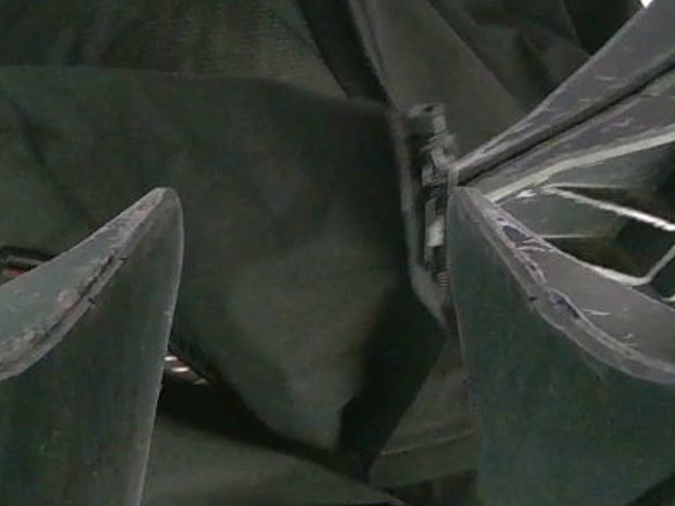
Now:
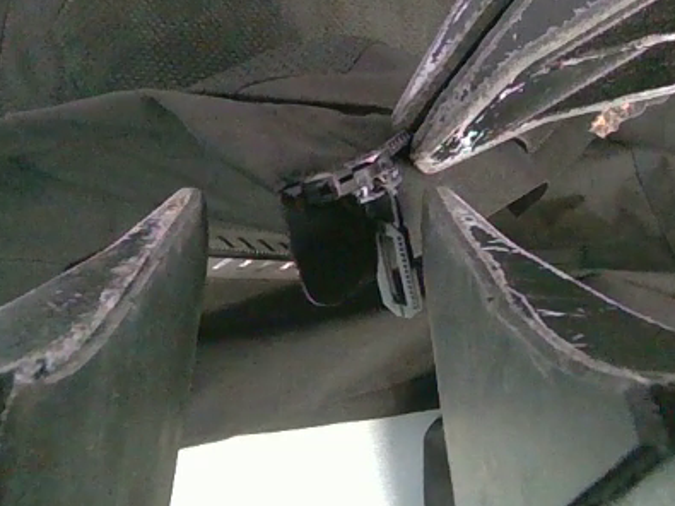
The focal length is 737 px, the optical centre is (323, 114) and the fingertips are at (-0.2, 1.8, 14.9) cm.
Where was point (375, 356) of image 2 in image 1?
[209, 480]
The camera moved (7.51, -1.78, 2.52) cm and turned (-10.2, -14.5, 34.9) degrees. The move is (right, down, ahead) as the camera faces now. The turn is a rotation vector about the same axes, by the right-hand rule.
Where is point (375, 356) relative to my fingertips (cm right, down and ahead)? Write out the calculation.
Match in image 1: (209, 480)
Lens distortion: small
Without the rotation = (209, 480) rotated by (10.2, 14.5, -34.9) degrees = (570, 287)
Disparity in x = 570 − 375 = 195 px
Pixels from centre = 570 − 323 = 247 px
Depth = (focal length × move right − pixels from centre × move ahead) / disparity = (737 × 7.51 − 247 × 2.52) / 195 = (5534.87 − 622.44) / 195 = 4912.43 / 195 = 25.2 cm
Right of the camera = (x − centre x) × depth / focal length = (375 − 323) × 25.2 / 737 = 1.8 cm
Down from the camera = (y − centre y) × depth / focal length = (356 − 114) × 25.2 / 737 = 8.3 cm
From the fingertips = (right, down, depth) − fingertips = (1.8, 8.3, 25.2) − (-0.2, 1.8, 14.9) = (2.0, 6.5, 10.3) cm
Would the fingertips close on that exact spot? no
